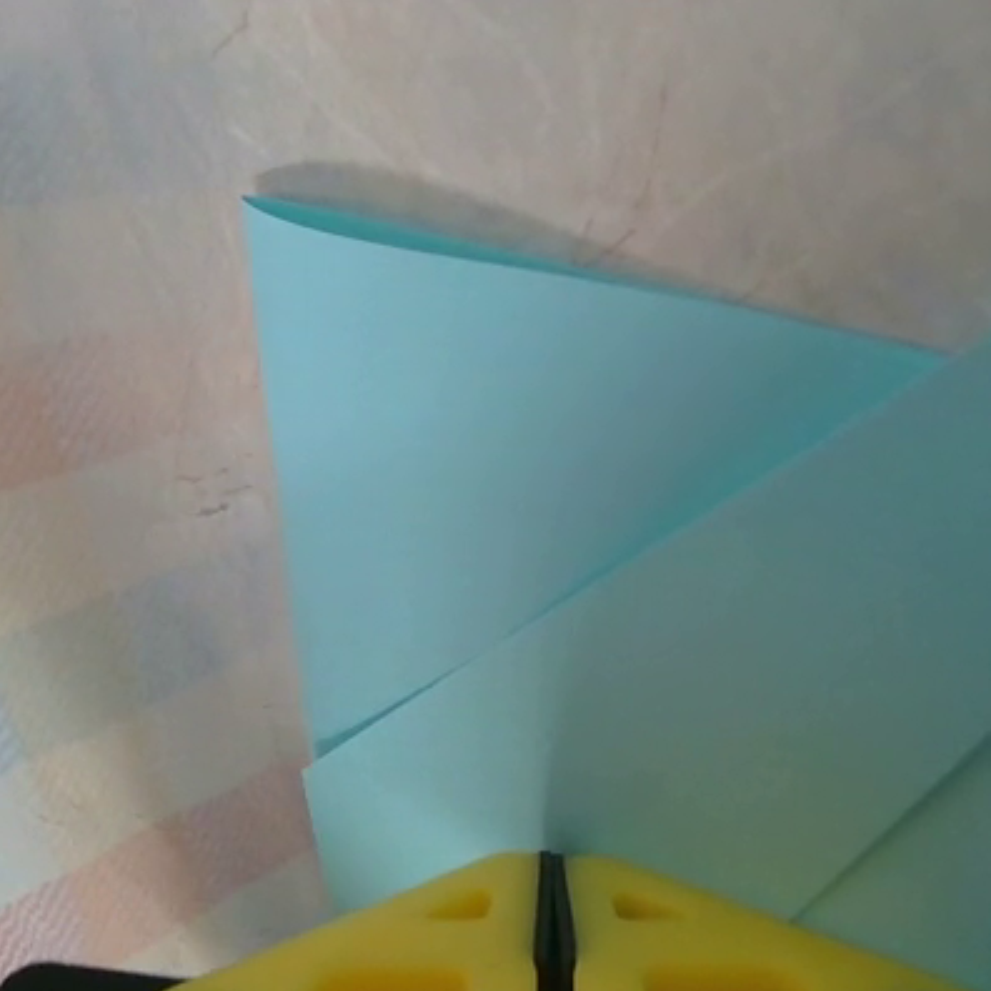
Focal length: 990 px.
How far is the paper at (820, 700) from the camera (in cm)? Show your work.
Actual size ≈ 2.3 cm
Endpoints: (704, 516), (895, 819)
Size in the image = √((895 - 704)² + (819 - 516)²) = 358 px
Distance from the camera = focal length · actual size / size in the image = 990 · 2.3 / 358 = 6.4 cm
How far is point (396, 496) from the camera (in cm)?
9.2
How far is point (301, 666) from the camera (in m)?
0.119
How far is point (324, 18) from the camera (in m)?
0.078
